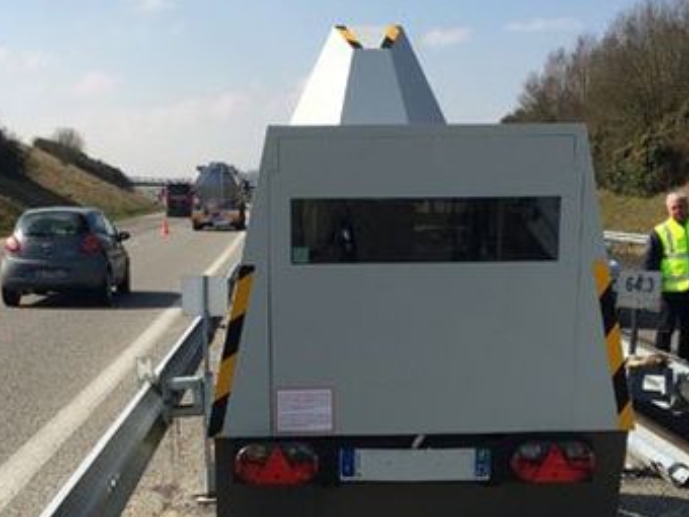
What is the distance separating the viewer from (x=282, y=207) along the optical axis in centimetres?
408

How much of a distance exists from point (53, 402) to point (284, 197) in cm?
536

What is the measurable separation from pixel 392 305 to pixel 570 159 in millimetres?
897

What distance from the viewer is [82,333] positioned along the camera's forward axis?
1317 cm

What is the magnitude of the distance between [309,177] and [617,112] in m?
58.2

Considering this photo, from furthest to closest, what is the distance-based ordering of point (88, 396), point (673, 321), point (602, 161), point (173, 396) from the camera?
1. point (602, 161)
2. point (673, 321)
3. point (88, 396)
4. point (173, 396)

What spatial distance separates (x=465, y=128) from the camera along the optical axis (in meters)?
4.10

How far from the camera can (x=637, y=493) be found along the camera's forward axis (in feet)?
20.1

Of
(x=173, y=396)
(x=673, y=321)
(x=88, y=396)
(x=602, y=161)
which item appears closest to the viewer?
(x=173, y=396)

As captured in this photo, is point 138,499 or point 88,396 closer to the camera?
point 138,499

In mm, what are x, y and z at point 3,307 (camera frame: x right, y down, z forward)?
(-5298, 755, 16187)

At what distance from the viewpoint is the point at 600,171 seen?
57.1 metres

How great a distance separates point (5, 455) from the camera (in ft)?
23.0

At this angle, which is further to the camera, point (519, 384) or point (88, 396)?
point (88, 396)

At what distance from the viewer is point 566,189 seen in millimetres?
4136

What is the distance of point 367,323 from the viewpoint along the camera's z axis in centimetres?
414

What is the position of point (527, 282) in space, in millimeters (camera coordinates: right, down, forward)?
(724, 97, 4168)

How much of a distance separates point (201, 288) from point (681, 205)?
656cm

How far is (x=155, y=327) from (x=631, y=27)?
57794 millimetres

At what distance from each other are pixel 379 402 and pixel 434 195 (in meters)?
0.84

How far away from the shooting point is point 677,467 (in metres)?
6.18

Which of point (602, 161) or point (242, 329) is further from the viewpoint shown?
point (602, 161)

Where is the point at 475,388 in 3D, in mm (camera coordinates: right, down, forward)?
(522, 518, 4196)
